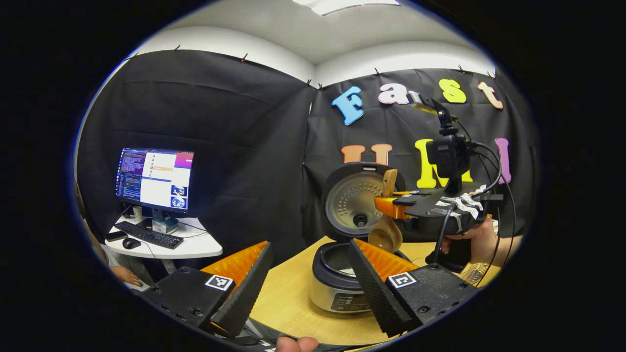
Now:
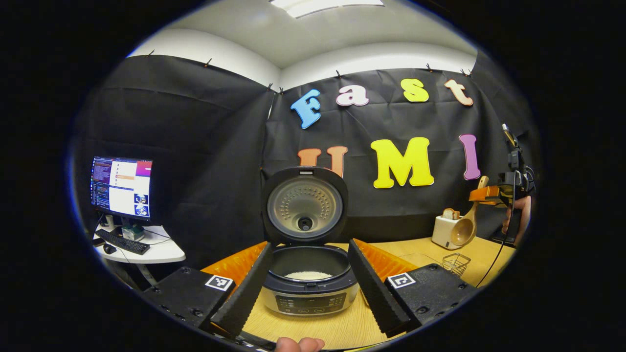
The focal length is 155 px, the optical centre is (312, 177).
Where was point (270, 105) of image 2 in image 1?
[311, 101]
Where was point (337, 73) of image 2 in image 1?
[376, 71]
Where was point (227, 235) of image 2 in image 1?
[265, 229]
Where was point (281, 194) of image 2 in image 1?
[341, 190]
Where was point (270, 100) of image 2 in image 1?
[310, 96]
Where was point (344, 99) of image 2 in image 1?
[386, 97]
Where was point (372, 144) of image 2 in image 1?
[416, 144]
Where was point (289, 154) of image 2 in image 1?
[332, 150]
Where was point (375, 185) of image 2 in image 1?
[418, 184]
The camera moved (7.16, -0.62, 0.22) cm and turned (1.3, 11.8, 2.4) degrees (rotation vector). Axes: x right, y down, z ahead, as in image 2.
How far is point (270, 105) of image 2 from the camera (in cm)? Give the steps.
Match in image 1: (311, 101)
Lens distortion: too large to triangulate
Depth by eye ≈ 115.4 cm
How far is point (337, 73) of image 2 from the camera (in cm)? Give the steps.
Match in image 1: (376, 71)
Lens distortion: too large to triangulate
Depth by eye ≈ 96.7 cm
